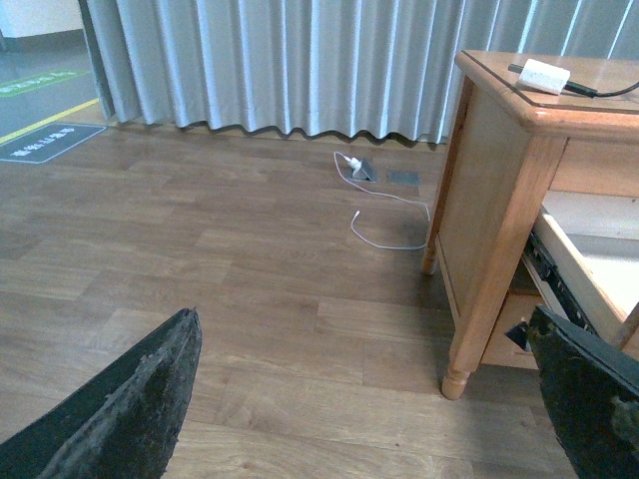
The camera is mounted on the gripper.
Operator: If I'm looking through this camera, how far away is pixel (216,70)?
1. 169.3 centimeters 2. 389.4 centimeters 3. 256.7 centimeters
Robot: 1
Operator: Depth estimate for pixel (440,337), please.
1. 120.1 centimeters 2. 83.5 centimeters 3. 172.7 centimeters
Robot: 2
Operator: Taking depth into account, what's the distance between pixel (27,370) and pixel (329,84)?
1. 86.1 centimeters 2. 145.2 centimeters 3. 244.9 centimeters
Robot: 2
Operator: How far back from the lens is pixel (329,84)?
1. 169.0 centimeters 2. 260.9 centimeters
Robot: 1
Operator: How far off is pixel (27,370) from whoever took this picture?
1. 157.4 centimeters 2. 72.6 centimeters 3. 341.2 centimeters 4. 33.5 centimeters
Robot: 2
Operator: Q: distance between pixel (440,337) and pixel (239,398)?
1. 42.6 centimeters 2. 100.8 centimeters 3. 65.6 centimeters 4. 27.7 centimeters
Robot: 1
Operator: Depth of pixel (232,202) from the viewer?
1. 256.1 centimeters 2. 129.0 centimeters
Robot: 2
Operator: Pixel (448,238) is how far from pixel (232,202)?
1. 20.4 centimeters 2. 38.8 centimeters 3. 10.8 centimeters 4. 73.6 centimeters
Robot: 4
